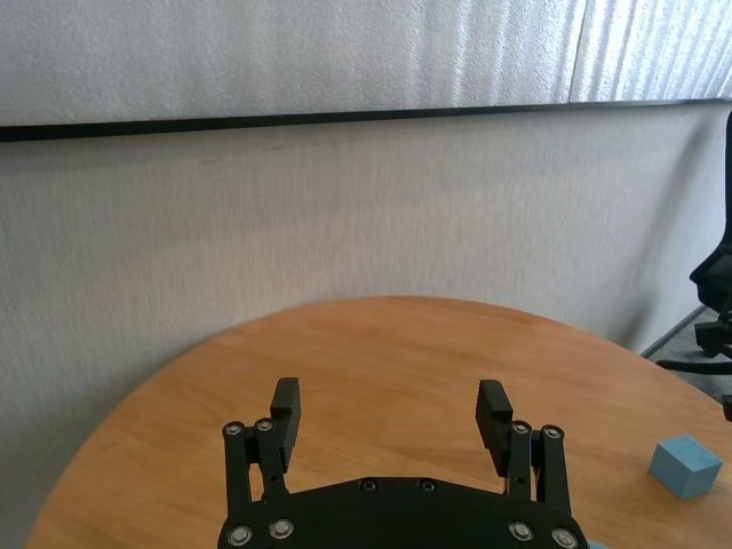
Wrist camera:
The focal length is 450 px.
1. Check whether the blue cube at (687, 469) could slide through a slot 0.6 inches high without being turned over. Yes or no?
No.
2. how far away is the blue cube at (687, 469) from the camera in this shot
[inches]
That's 12.8 inches.
